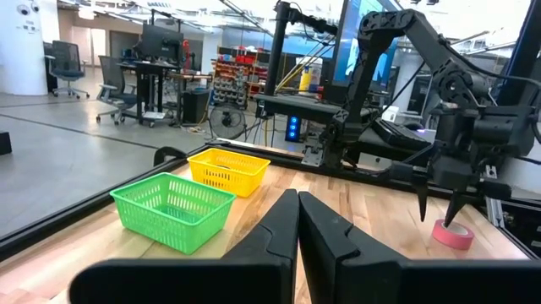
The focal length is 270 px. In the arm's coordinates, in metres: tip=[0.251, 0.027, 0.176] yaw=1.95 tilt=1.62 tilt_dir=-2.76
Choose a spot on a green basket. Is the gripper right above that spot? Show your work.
Green basket: pixel (179, 223)
Going straight down, the gripper lands: below the image
Gap right in the image ≈ -0.123 m
Gap up in the image ≈ 0.242 m
Image right, in the arm's axes = (cos(yaw), sin(yaw)) = (cos(1.95), sin(1.95)) = (-0.370, 0.929)
Image up, in the arm's axes = (-sin(yaw), cos(yaw)) = (-0.929, -0.370)
Move = gap right × image right + gap up × image up = -0.123 × (-0.370, 0.929) + 0.242 × (-0.929, -0.370) = (-0.179, -0.204) m
Goal = tip + move = (0.251, 0.027) + (-0.179, -0.204) = (0.072, -0.177) m
Length of the move = √((-0.179)² + (-0.204)²) = 0.271 m
Lined up (within 0.02 m)? 0.271 ≥ 0.02, so no
